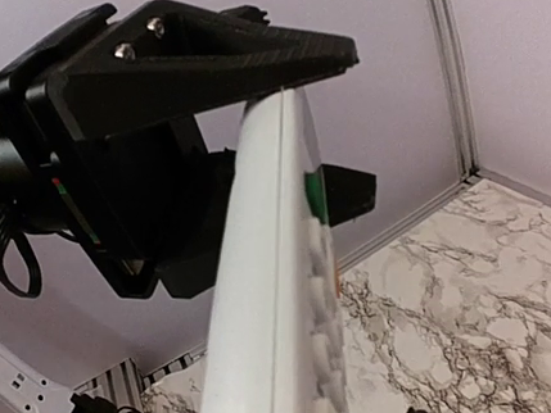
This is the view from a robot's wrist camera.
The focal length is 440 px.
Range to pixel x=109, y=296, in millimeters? That's 634 millimeters.
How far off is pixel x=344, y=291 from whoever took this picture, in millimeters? 657 millimeters.
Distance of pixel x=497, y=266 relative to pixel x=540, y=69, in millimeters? Around 309 millimeters, point to point.
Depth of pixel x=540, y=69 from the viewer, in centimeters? 57.8 centimeters.
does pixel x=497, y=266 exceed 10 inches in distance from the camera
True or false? True.
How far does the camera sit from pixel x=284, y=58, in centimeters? Estimated at 11.2 centimeters.
